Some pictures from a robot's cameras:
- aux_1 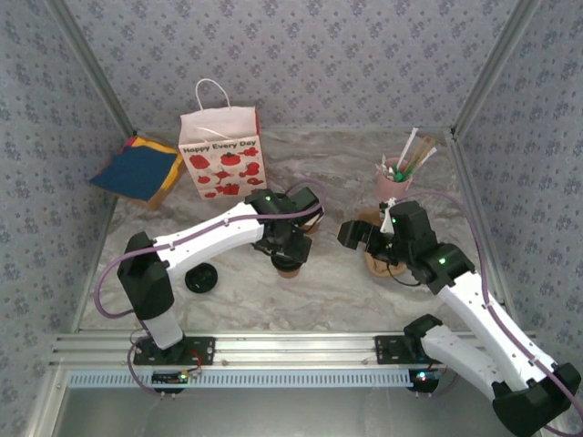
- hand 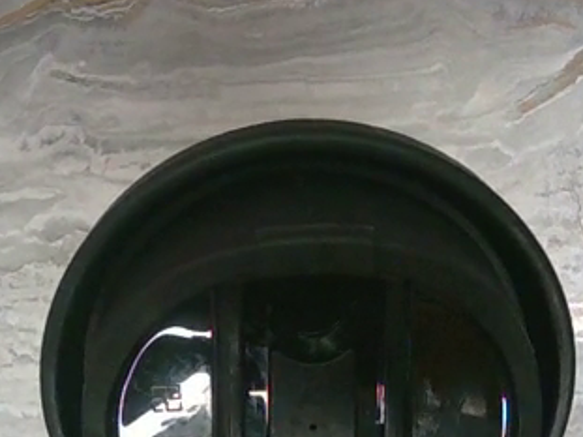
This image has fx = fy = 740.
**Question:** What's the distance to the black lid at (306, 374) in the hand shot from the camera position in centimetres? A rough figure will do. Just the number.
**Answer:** 11

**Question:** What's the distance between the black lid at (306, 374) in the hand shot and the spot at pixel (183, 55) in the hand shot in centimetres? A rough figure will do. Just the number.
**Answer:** 12

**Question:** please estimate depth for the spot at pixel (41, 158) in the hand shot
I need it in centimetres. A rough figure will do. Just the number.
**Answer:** 21

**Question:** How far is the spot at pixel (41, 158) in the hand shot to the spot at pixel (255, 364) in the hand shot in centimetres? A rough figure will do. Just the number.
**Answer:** 13

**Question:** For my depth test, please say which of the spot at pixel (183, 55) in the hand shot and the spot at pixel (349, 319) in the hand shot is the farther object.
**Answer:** spot at pixel (183, 55) in the hand shot

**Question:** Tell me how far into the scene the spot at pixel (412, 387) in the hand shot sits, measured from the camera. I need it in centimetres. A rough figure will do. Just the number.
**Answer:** 11

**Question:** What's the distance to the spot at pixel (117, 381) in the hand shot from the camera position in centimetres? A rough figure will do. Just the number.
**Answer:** 11

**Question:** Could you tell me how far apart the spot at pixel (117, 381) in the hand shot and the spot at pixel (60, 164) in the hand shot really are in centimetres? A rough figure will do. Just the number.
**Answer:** 12

